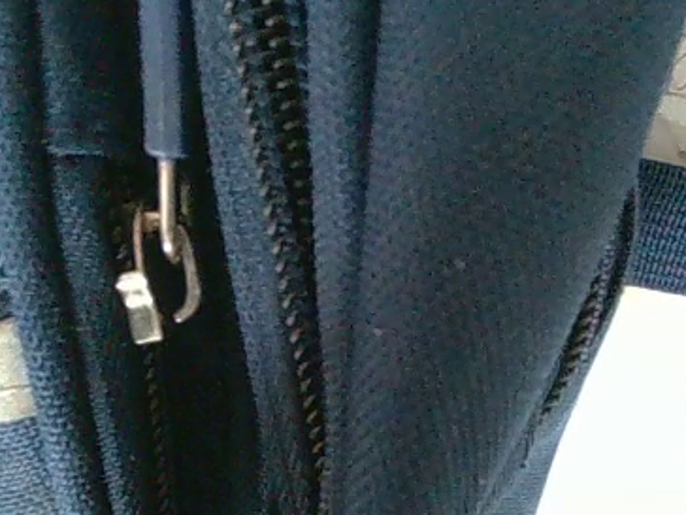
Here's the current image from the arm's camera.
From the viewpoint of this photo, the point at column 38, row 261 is 0.079 metres away.
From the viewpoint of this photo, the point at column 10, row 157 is 0.077 metres away.
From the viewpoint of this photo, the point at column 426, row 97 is 0.065 metres away.
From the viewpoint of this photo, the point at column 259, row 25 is 0.069 metres away.
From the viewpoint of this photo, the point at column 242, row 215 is 0.073 metres away.
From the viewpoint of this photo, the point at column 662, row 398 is 0.164 metres away.
